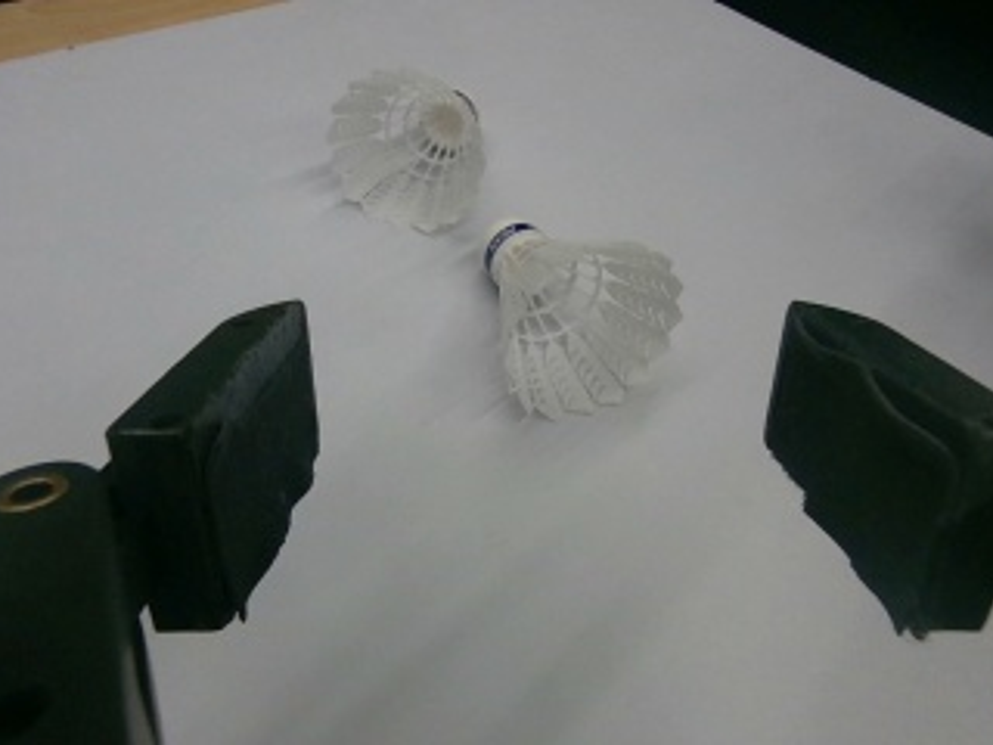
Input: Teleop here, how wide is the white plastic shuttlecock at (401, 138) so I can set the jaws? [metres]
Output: approximately 0.060m
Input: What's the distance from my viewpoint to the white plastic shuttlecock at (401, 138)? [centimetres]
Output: approximately 28.1cm
